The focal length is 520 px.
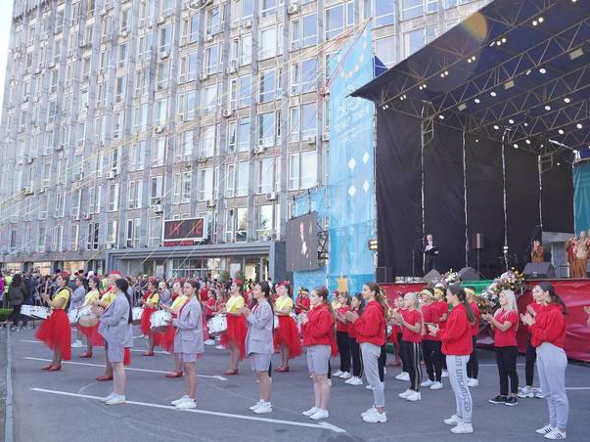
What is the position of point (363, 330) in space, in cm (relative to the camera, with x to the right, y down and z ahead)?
(90, 143, 681)

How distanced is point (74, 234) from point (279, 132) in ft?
65.9

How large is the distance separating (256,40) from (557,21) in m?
21.7

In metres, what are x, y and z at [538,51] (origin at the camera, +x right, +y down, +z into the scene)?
(7.73, -5.38, 16.44)

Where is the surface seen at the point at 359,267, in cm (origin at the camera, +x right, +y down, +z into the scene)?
(234, 168, 1887)

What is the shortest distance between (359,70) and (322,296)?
14097 mm

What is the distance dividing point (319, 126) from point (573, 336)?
20.0 m

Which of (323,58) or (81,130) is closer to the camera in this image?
(323,58)

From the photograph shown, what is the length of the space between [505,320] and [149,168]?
3260cm

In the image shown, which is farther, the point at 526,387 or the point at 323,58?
the point at 323,58

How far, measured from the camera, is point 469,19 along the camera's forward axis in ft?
47.6

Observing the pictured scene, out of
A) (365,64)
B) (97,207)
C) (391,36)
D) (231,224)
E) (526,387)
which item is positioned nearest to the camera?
(526,387)

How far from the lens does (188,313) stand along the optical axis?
299 inches

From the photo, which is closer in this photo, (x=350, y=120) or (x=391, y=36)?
(x=350, y=120)

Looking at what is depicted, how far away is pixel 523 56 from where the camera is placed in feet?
55.3

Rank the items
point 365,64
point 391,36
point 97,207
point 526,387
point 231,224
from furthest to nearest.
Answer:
1. point 97,207
2. point 231,224
3. point 391,36
4. point 365,64
5. point 526,387

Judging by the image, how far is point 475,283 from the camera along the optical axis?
14461 mm

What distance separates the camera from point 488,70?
58.1 feet

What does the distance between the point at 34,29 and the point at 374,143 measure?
4466cm

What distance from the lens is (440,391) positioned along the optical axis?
901 cm

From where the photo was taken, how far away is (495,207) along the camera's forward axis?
74.4 feet

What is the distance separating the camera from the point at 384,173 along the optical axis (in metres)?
18.2

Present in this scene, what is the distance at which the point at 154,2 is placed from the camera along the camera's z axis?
38.5m
